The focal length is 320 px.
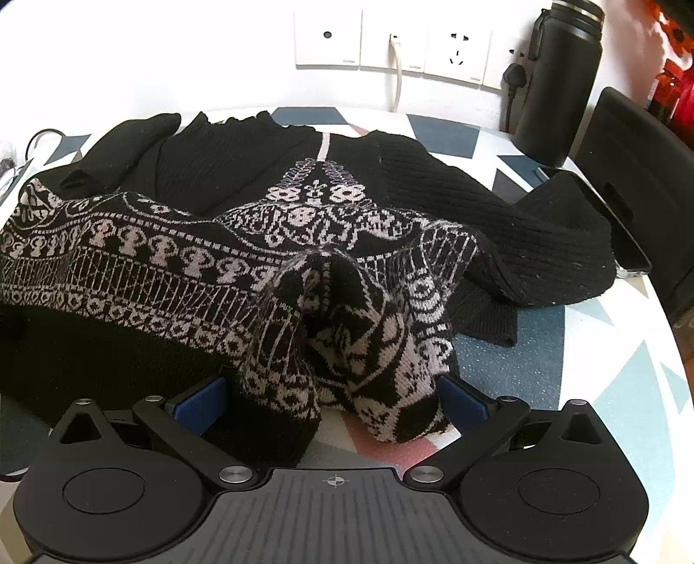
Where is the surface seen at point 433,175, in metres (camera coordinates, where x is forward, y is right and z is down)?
(0.219, 0.069, -0.095)

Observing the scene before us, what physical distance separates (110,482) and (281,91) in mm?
451

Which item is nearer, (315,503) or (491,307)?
(315,503)

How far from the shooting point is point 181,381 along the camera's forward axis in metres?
0.14

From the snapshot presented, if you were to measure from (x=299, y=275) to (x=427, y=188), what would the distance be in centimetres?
15.6

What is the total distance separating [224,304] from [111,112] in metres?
0.47

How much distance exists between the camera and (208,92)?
0.36 meters

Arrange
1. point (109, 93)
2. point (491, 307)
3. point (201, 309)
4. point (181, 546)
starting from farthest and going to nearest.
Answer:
point (109, 93)
point (491, 307)
point (201, 309)
point (181, 546)

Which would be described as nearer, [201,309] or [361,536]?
[361,536]

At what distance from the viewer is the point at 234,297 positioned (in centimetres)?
15.5

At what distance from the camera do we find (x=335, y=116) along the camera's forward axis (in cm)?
36.2

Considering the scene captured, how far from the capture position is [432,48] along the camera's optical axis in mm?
302

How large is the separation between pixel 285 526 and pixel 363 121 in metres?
0.41

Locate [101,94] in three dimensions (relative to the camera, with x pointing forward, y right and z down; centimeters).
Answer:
(32.4, -36.9, -32.6)

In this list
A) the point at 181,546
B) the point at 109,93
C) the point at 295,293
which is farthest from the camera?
the point at 109,93

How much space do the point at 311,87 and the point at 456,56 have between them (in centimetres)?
19.7

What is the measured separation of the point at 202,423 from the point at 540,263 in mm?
203

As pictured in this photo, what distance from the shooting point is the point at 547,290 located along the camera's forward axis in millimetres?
178

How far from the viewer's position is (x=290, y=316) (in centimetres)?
10.9

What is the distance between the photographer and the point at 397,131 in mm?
340

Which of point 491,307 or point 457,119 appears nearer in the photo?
point 491,307

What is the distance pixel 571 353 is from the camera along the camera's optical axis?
0.576 feet

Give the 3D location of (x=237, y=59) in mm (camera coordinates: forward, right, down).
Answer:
(321, -133, -319)
